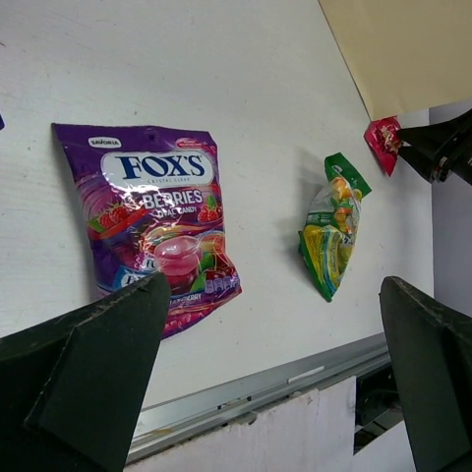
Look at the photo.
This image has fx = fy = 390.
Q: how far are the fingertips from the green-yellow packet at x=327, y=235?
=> 29.4 cm from the fingertips.
